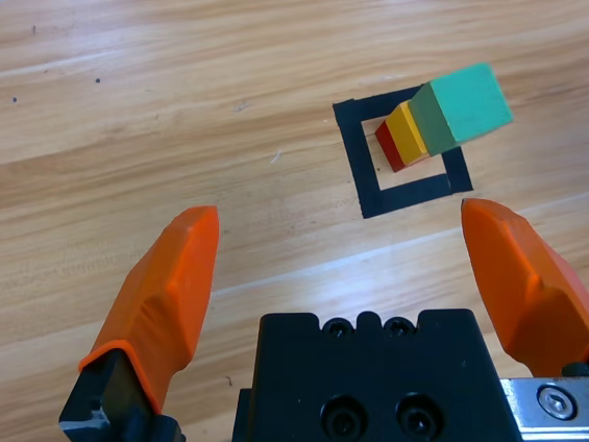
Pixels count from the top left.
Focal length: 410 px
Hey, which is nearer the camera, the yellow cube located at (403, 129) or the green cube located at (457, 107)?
The green cube.
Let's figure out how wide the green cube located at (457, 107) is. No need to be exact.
Just about 5 cm.
